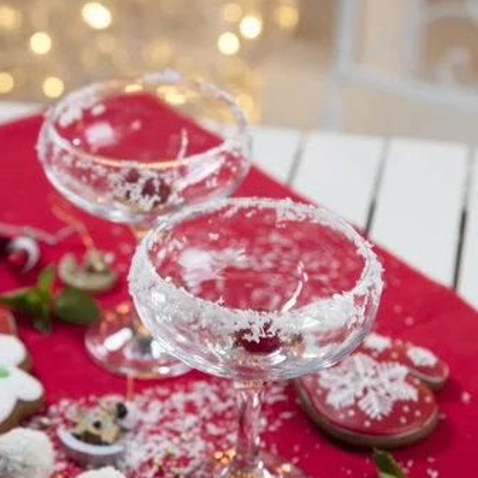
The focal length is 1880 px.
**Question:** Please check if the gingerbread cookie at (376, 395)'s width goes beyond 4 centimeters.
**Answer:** yes

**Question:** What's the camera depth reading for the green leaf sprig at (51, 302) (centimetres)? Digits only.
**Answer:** 90.4

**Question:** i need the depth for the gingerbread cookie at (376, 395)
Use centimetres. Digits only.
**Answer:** 83.3

